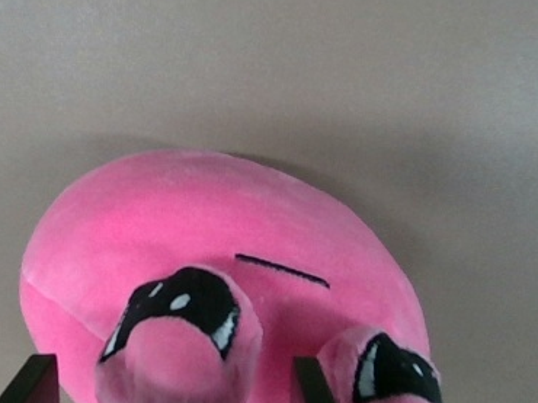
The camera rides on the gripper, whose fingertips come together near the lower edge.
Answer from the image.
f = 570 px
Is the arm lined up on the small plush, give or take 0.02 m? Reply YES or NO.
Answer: NO
